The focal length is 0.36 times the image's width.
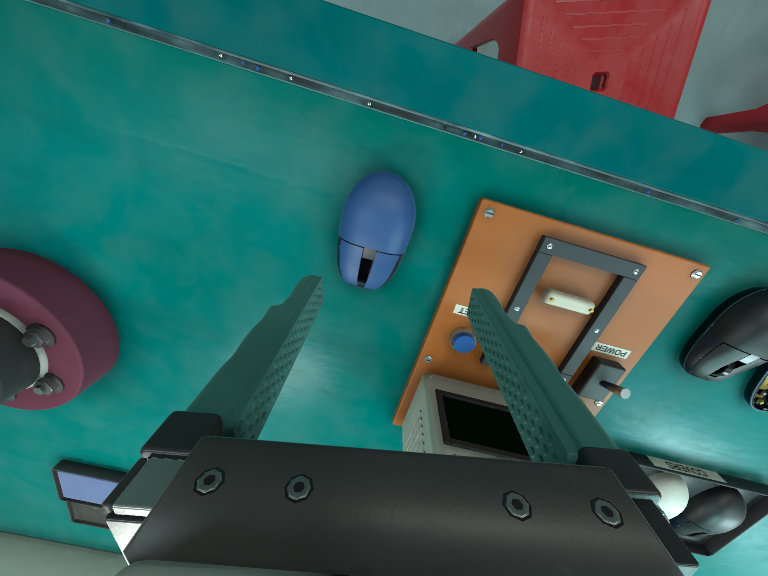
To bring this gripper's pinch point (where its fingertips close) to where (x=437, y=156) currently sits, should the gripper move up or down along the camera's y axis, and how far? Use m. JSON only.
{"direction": "up", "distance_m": 0.114}

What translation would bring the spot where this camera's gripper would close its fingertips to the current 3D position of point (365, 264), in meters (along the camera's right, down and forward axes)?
(-0.025, -0.027, 0.123)

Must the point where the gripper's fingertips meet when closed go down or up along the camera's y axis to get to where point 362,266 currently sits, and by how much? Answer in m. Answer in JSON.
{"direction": "up", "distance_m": 0.025}

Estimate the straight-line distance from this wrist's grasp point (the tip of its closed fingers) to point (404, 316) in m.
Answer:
0.15

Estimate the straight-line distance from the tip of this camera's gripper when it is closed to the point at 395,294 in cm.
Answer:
13.7

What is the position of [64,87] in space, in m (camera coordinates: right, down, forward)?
(-0.256, -0.160, 0.242)

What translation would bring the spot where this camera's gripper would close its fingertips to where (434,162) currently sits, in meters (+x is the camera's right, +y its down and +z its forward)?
(0.036, -0.110, 0.086)

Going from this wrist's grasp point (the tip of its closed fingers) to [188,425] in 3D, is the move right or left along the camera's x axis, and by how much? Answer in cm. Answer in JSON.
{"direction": "left", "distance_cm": 5.2}

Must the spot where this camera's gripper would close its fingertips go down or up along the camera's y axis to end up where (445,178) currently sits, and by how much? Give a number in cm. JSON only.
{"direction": "up", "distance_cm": 9.8}

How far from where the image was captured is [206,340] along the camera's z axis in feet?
1.11

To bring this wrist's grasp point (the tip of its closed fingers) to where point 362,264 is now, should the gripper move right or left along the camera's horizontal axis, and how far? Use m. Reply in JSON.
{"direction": "left", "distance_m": 0.027}

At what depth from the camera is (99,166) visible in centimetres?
26.6

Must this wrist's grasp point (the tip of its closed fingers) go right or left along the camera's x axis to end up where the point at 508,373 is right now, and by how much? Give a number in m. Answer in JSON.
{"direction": "right", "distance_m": 0.038}

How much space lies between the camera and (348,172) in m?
0.26

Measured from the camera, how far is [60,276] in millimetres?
298

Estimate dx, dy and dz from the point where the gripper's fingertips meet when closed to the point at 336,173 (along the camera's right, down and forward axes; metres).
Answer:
(-0.048, -0.103, 0.092)

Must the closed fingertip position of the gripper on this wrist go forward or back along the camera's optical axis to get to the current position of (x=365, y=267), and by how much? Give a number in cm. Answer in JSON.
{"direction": "forward", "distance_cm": 12.4}

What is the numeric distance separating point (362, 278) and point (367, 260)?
0.02 meters
